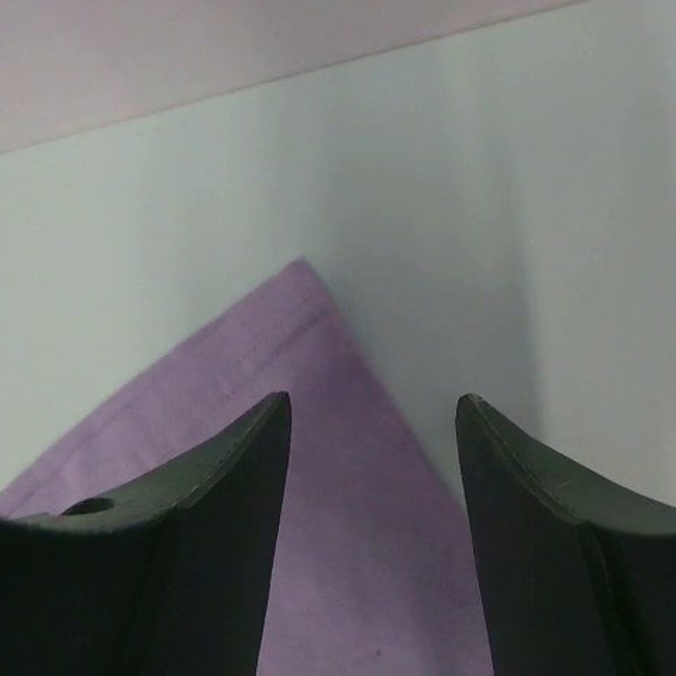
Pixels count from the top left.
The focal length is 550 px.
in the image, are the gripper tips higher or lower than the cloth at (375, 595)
Higher.
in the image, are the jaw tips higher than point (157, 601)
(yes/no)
Yes.
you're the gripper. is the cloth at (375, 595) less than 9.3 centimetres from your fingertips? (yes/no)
Yes.
